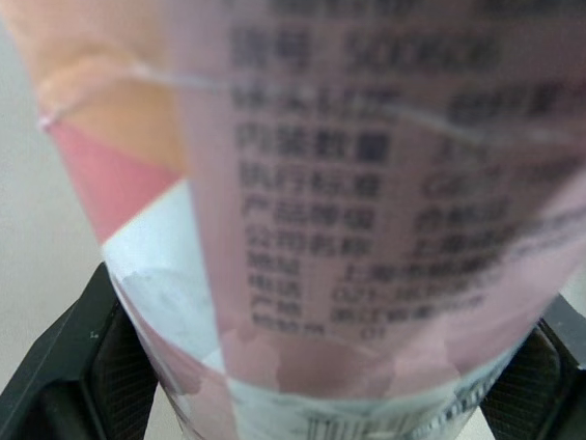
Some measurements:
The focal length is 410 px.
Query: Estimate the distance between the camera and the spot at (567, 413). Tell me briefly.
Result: Around 6.3 centimetres.
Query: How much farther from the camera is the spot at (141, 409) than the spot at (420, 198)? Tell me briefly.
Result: 2.7 centimetres, approximately.
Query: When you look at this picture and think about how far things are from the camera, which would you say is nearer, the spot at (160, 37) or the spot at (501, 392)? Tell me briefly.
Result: The spot at (160, 37) is in front.
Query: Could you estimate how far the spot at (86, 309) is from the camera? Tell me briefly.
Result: That's 6.6 centimetres.
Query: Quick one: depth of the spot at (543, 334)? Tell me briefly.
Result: Approximately 6.5 centimetres.
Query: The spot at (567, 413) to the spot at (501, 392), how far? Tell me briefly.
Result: I'd say 1.2 centimetres.
